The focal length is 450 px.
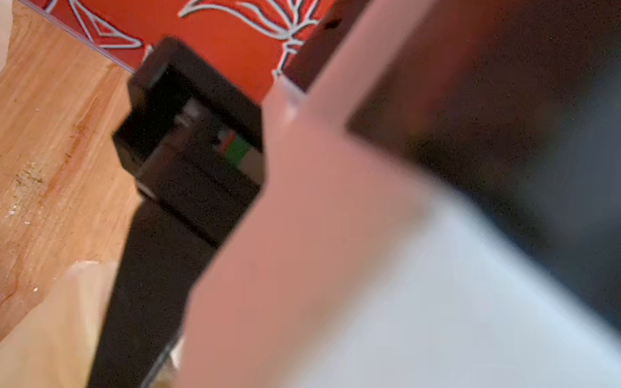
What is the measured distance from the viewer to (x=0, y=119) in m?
0.398

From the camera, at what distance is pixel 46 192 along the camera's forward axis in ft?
1.267

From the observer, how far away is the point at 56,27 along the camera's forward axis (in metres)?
0.536

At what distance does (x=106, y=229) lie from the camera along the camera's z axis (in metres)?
0.408

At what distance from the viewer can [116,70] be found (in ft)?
1.861

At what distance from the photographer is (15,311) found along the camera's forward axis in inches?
11.95

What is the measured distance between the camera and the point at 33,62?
47.4 cm

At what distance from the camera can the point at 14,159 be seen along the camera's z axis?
0.383 meters
